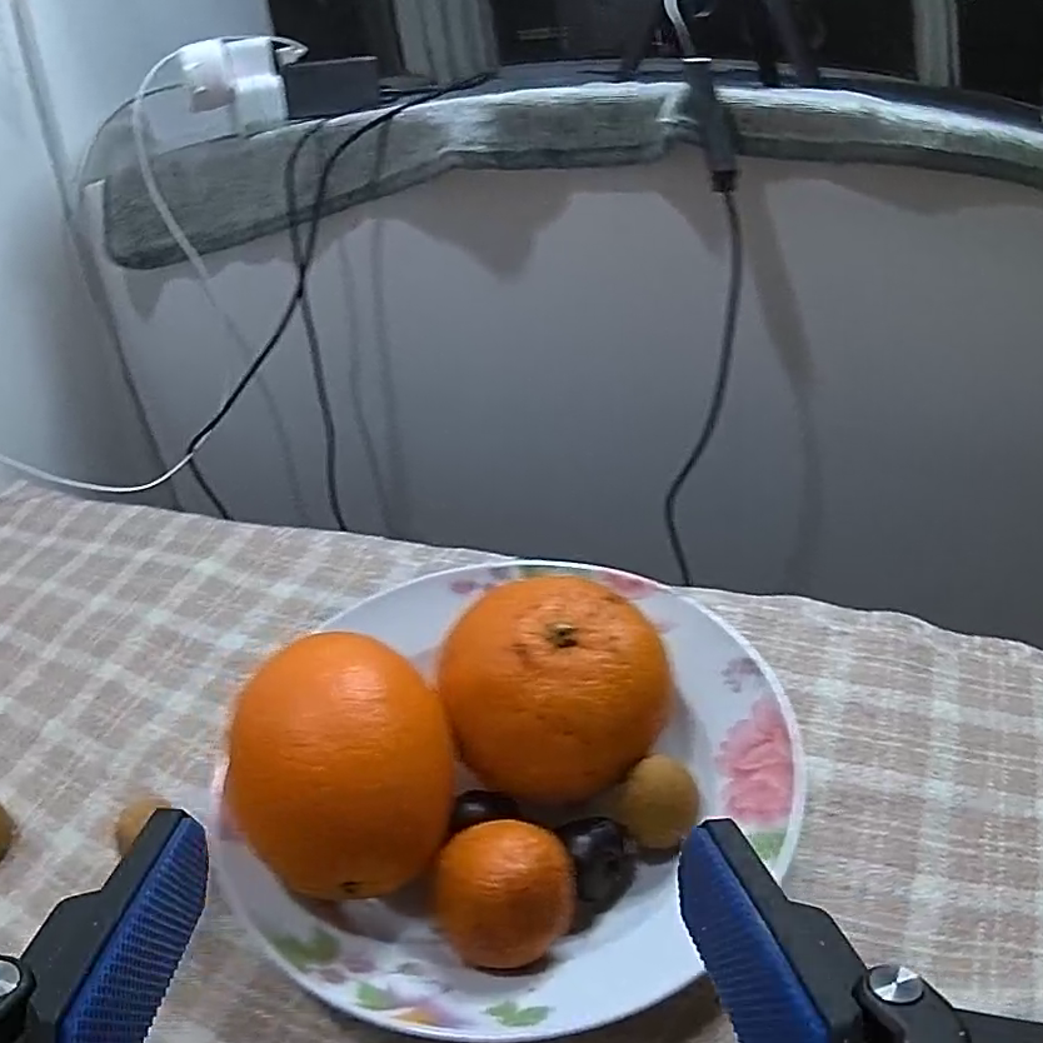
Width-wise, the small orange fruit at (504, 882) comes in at 3.5 cm.
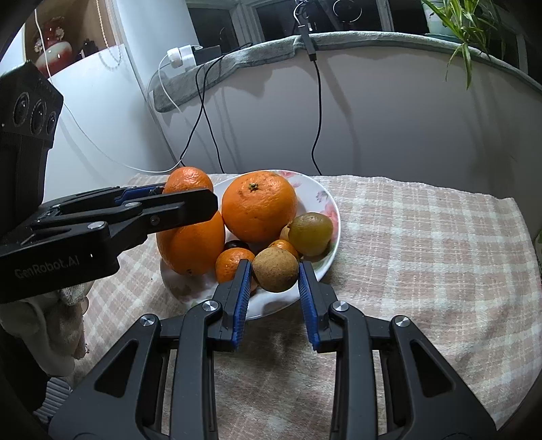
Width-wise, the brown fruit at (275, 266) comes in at 2.5 cm.
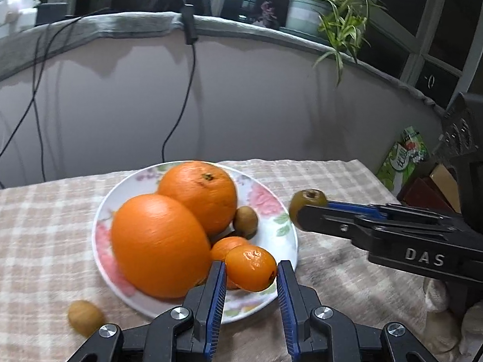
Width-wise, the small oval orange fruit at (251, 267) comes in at 2.5 cm.
